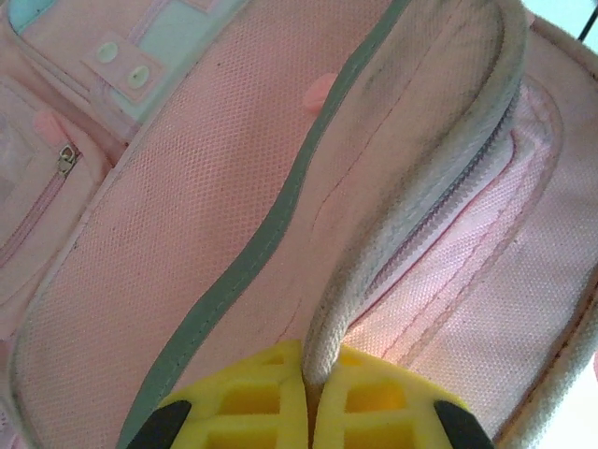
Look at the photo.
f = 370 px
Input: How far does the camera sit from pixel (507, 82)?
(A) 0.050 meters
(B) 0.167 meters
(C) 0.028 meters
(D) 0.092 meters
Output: D
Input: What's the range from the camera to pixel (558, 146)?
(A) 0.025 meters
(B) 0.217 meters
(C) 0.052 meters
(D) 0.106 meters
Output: D
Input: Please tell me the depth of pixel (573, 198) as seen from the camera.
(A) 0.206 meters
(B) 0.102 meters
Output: B
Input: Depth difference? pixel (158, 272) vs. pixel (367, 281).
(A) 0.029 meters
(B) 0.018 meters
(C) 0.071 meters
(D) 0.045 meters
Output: C
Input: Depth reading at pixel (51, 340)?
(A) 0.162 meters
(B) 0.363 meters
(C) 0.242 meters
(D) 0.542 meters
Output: A
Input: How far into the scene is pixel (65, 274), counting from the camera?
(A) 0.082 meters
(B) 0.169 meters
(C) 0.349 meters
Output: B
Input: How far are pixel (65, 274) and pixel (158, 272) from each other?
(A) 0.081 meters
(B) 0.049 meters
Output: B
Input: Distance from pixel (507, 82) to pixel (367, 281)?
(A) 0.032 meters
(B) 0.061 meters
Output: B
